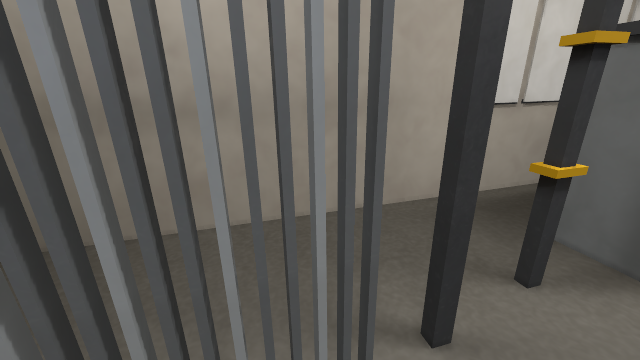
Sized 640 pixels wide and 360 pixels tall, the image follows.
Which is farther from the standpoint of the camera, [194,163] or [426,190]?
[426,190]

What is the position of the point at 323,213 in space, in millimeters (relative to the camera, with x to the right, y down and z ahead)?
(10, 96, 794)

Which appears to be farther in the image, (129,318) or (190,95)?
(190,95)

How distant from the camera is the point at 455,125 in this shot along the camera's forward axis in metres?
1.13

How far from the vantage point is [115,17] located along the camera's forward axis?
6.691 ft

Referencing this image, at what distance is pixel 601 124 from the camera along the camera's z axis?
2024mm

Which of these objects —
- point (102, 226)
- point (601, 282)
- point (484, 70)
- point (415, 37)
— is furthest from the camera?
point (415, 37)

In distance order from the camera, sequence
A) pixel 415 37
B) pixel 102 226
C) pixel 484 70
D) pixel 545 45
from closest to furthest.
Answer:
pixel 102 226 < pixel 484 70 < pixel 415 37 < pixel 545 45

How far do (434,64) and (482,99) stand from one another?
6.799ft

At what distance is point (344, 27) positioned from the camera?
0.68 m

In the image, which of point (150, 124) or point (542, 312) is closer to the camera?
point (542, 312)

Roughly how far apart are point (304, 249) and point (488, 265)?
144.3 cm

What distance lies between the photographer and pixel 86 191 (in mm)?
612

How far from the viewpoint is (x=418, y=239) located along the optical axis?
2.48m

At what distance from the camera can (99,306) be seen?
0.75 m

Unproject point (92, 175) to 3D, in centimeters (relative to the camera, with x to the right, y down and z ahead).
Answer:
(-50.9, -1.0, 61.6)

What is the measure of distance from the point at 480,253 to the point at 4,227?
8.675 feet

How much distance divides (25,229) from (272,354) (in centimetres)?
74.8

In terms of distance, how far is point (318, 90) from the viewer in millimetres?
682

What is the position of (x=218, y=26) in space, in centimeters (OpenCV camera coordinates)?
(-82.2, -124.3, 223.3)

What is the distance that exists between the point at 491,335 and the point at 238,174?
2.25m

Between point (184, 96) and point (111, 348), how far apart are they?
201.2 centimetres

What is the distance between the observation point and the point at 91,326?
0.71 m
